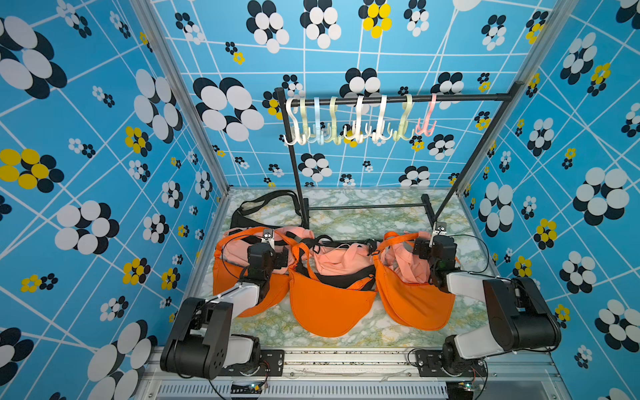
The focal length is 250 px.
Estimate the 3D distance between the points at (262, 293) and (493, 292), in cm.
54.5
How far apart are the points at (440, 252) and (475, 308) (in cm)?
30.7
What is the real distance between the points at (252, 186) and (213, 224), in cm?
26.8
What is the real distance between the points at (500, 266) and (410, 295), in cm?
45.3
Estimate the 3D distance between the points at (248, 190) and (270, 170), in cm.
14.9
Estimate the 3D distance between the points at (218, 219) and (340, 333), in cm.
74.6
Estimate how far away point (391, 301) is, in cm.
77.9
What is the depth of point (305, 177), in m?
1.22
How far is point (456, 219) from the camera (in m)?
1.11
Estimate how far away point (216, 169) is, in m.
1.16
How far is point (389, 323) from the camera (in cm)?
83.0
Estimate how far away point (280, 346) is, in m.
0.79
